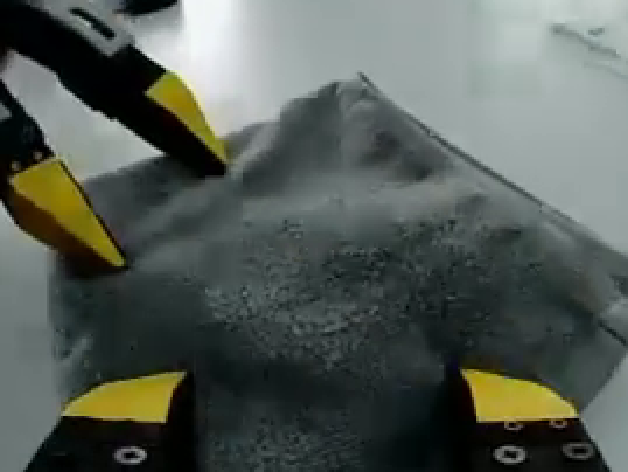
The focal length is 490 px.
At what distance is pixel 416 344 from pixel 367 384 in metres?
0.02

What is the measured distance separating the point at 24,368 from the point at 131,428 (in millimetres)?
116

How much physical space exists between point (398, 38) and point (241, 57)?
0.12 m

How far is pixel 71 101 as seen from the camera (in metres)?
0.35

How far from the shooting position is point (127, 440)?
86 mm

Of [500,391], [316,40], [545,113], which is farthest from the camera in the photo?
[316,40]

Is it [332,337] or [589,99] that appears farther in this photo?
[589,99]

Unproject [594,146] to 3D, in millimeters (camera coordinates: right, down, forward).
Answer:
(156, -44, 239)

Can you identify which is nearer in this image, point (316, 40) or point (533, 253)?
point (533, 253)

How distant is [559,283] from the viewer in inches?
4.96

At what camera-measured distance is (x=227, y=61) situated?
14.22 inches

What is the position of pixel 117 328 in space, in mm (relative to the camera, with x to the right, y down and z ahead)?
(-59, 30, 140)

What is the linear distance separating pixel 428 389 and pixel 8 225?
0.778 feet

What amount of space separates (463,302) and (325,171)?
0.08 m

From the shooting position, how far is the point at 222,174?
7.85 inches

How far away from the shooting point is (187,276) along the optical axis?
14.9cm

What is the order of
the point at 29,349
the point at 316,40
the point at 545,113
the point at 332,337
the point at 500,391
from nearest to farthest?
the point at 500,391 < the point at 332,337 < the point at 29,349 < the point at 545,113 < the point at 316,40

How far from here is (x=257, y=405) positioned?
119 millimetres

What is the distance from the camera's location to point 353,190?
6.66 inches

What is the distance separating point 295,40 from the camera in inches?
14.87

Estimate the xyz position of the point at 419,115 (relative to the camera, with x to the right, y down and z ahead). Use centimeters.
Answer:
(6.2, -6.9, 27.7)

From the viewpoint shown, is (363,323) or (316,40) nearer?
(363,323)

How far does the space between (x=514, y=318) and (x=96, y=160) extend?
0.25m
